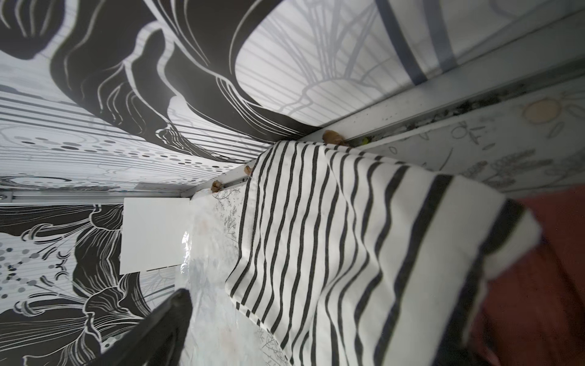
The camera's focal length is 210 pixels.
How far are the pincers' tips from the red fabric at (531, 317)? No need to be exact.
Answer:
9 centimeters.
